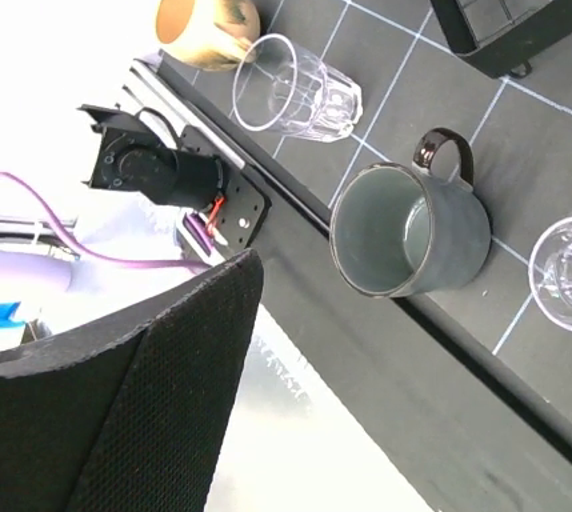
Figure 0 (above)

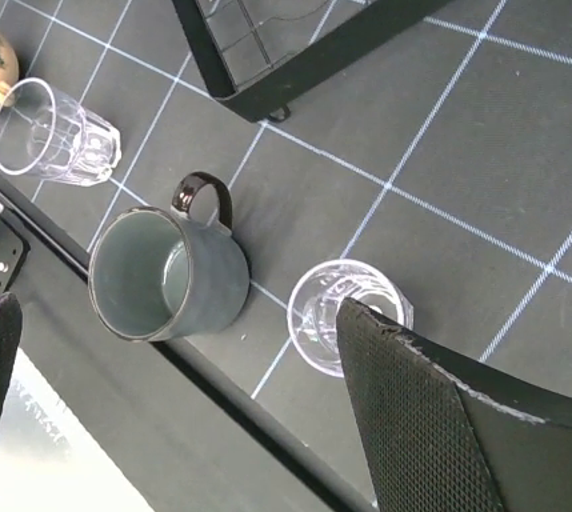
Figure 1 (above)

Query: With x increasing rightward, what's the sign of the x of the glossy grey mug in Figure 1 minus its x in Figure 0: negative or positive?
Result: negative
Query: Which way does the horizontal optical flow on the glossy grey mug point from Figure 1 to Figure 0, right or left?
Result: right
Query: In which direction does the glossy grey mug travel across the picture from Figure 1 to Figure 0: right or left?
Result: right
